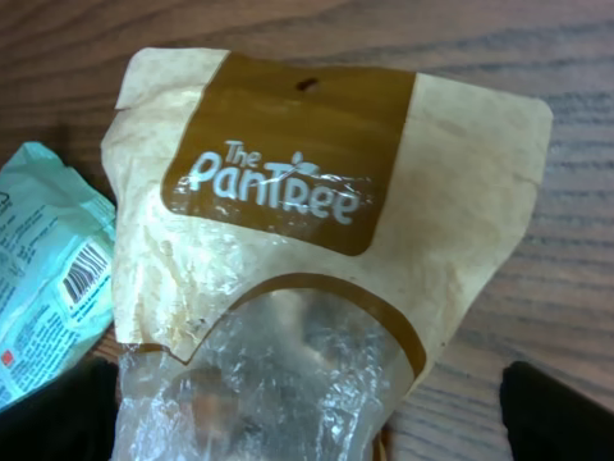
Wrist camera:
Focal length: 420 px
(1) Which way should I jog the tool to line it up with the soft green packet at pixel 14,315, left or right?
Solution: I'd say left.
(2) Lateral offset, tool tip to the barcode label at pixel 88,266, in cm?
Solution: Something like 9 cm left.
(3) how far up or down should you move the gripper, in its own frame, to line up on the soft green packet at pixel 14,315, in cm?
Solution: Move 4 cm down.
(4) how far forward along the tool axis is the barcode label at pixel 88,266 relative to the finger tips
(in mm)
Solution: About 73 mm, forward only.
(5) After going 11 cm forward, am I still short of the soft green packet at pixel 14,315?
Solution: No
